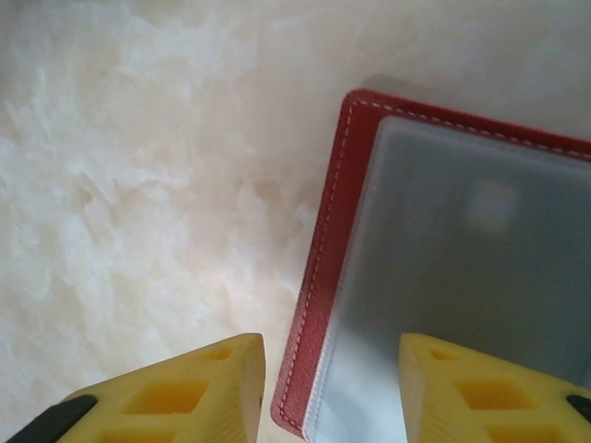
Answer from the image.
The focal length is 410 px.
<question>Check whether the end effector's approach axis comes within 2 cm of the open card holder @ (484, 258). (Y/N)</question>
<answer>N.</answer>
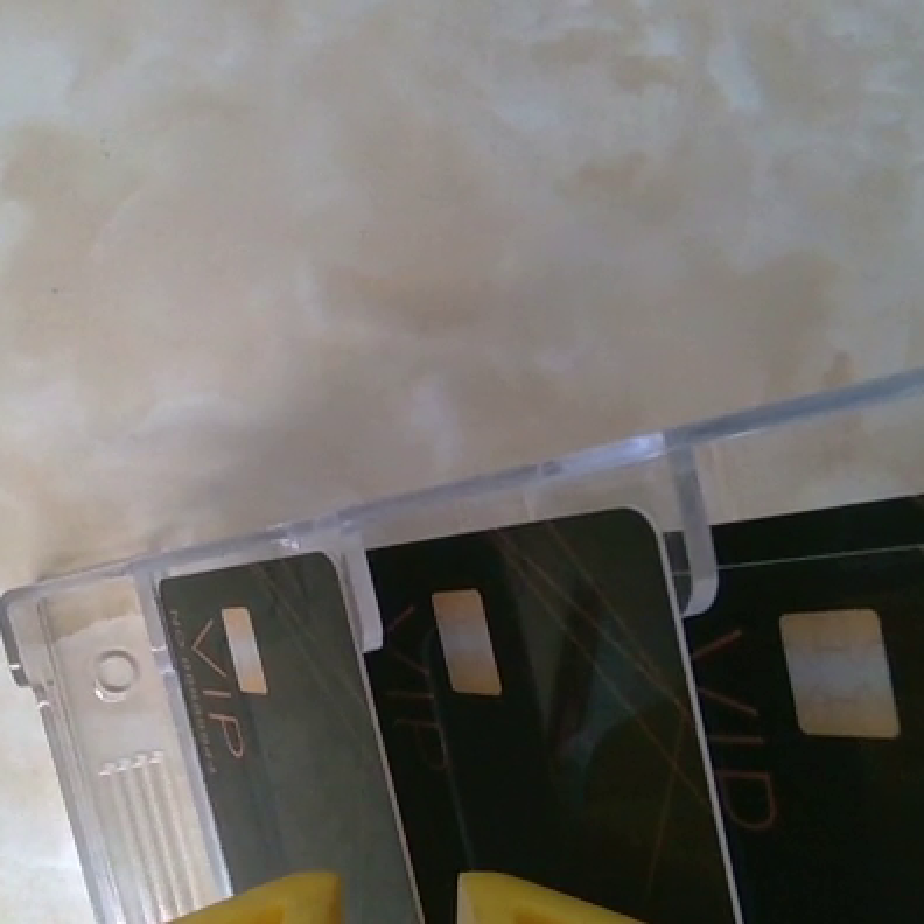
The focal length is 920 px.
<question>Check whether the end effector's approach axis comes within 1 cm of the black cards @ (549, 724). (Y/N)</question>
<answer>N.</answer>
